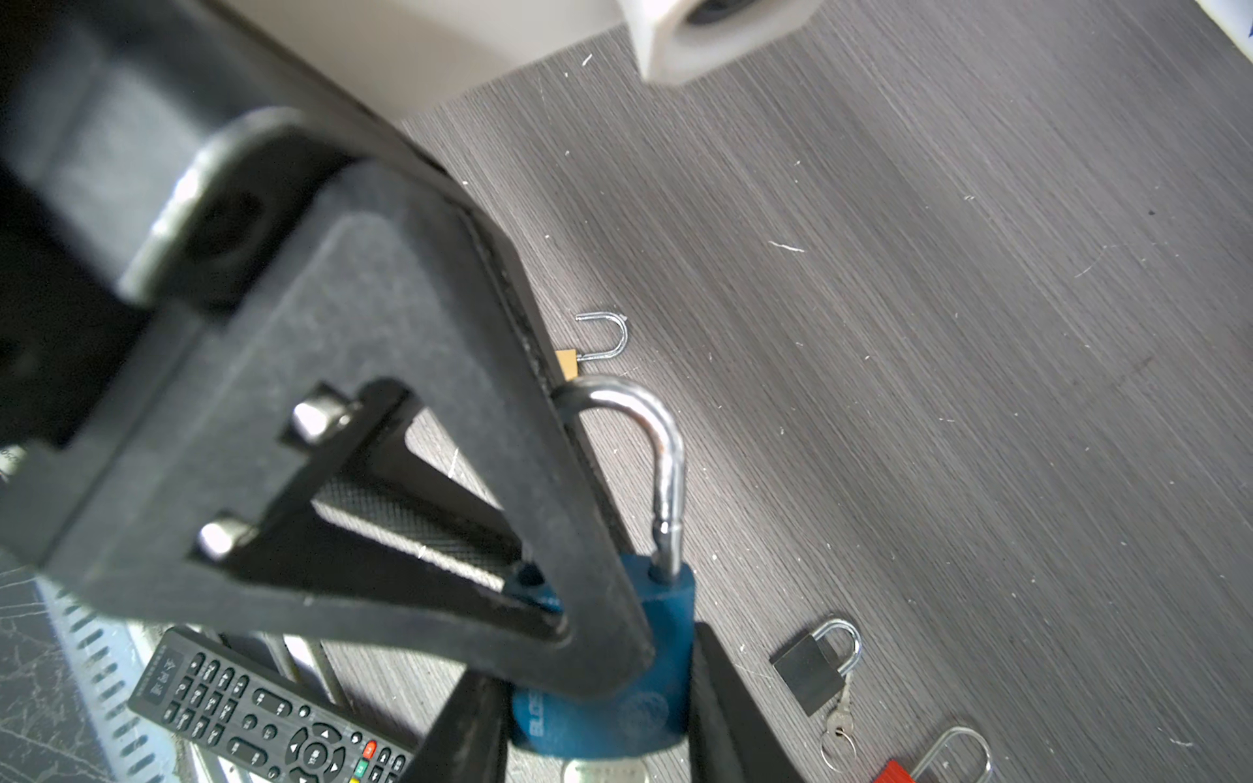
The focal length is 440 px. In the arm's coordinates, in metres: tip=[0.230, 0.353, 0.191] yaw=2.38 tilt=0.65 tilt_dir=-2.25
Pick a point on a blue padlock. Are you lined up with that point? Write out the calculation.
Blue padlock: at (601, 729)
Spot straight below the gripper: (594, 647)
Error right in the picture ≈ 0.002 m
Error up in the picture ≈ -0.008 m
Picture right, in the arm's axes = (cos(yaw), sin(yaw)) = (cos(2.38), sin(2.38)) = (-0.724, 0.690)
Picture up, in the arm's axes = (-sin(yaw), cos(yaw)) = (-0.690, -0.724)
Move = error right × picture right + error up × picture up = 0.002 × (-0.724, 0.690) + (-0.008) × (-0.690, -0.724) = (0.004, 0.007) m
Target = tip + move = (0.230, 0.353) + (0.004, 0.007) = (0.234, 0.360) m
Distance to move = √(0.004² + 0.007²) = 0.008 m
Lined up (within 0.02 m)? 0.008 < 0.02, so yes
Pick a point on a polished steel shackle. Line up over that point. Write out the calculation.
Polished steel shackle: at (667, 467)
Spot straight below the gripper: (594, 647)
Error right in the picture ≈ 0.015 m
Error up in the picture ≈ 0.035 m
Picture right, in the arm's axes = (cos(yaw), sin(yaw)) = (cos(2.38), sin(2.38)) = (-0.724, 0.690)
Picture up, in the arm's axes = (-sin(yaw), cos(yaw)) = (-0.690, -0.724)
Move = error right × picture right + error up × picture up = 0.015 × (-0.724, 0.690) + 0.035 × (-0.690, -0.724) = (-0.035, -0.015) m
Target = tip + move = (0.230, 0.353) + (-0.035, -0.015) = (0.195, 0.338) m
Distance to move = √((-0.035)² + (-0.015)²) = 0.038 m
Already lined up (within 0.02 m)? 0.038 ≥ 0.02, so no
